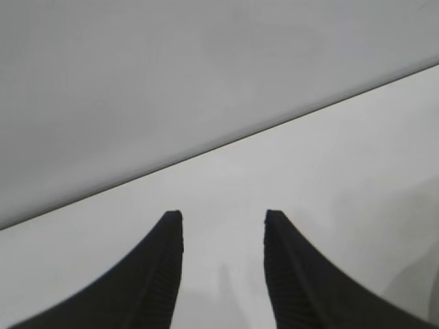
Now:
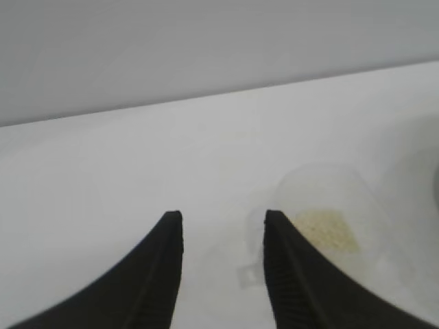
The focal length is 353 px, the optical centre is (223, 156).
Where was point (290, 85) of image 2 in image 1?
[196, 157]
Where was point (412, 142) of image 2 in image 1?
[359, 276]
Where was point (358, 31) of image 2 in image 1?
[282, 77]
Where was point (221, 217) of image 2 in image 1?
out of view
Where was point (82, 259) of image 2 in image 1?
out of view
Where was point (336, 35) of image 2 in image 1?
[252, 89]
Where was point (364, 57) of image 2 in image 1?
[292, 99]
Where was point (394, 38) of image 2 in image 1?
[331, 72]
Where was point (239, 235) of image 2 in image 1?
out of view
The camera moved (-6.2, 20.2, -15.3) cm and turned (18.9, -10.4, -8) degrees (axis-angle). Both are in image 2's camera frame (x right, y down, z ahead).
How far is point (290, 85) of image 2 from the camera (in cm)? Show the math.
Match in image 1: (196, 157)
Lens distortion: small
Corrected for the turn = (196, 157) rotated by (-18.9, 10.4, 8) degrees = (253, 279)
Shift in y = 279 - 85 = 194 px
Pixels from centre = 279 - 156 = 123 px
Depth = (focal length × move down - pixels from centre × move ahead) / shift = (353 × 20.2 - 123 × (-15.3)) / 194 = (7130.6 - (-1881.9)) / 194 = 9012.5 / 194 = 46.5 cm
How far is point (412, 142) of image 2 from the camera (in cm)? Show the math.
Match in image 1: (359, 276)
Lens distortion: small
Corrected for the turn = (359, 276) rotated by (-18.9, 10.4, 8) degrees = (446, 483)
Shift in y = 483 - 142 = 341 px
Pixels from centre = 483 - 156 = 327 px
Depth = (focal length × move down - pixels from centre × move ahead) / shift = (353 × 20.2 - 327 × (-15.3)) / 341 = (7130.6 - (-5003.1)) / 341 = 12133.7 / 341 = 35.6 cm
